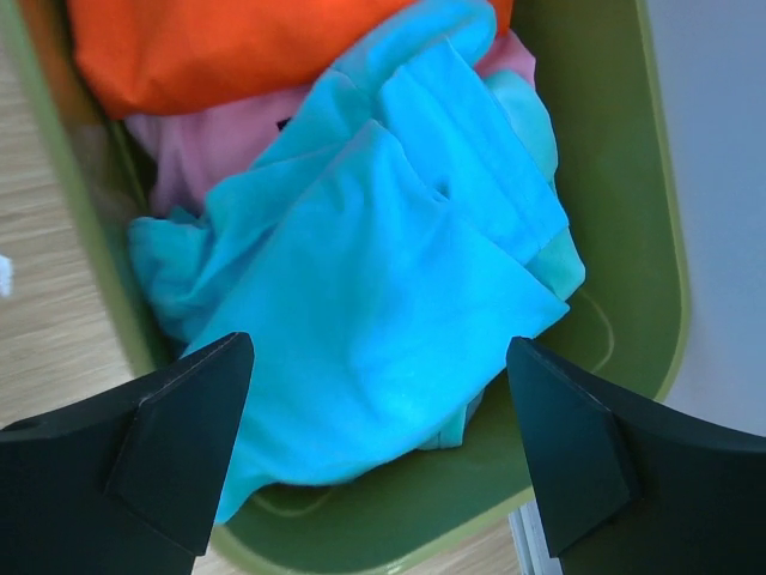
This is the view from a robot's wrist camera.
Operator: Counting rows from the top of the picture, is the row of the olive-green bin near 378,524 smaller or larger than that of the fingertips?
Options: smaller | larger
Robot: larger
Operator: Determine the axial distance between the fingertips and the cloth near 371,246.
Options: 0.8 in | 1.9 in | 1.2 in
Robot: 1.9 in
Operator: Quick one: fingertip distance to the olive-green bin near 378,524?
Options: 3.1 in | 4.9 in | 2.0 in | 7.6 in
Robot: 4.9 in
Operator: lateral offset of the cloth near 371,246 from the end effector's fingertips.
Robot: Left by 0.1 in
